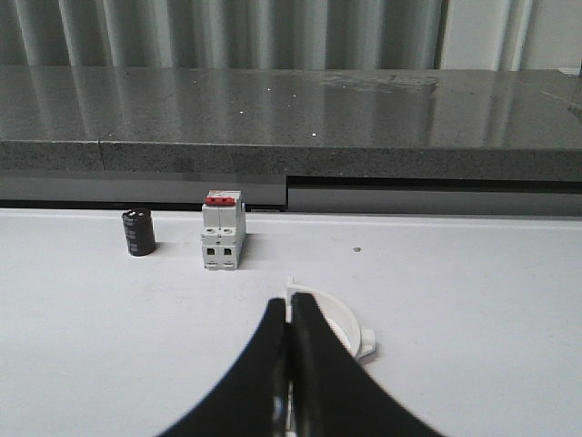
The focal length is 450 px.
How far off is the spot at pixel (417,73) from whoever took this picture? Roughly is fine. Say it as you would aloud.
One thousand one millimetres.
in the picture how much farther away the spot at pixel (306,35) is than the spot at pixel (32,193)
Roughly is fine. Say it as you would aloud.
Four hundred thirty-one millimetres.
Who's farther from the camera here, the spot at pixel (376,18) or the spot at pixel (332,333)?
The spot at pixel (376,18).
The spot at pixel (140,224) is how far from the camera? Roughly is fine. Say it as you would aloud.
Four hundred seventy-eight millimetres.
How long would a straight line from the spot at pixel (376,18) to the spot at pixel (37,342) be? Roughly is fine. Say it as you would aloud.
Nine hundred twenty-three millimetres.
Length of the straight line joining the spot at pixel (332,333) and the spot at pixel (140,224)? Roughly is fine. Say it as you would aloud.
Four hundred twenty-two millimetres.
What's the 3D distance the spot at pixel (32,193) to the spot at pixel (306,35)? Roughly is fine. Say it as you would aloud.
Six hundred ninety-four millimetres.
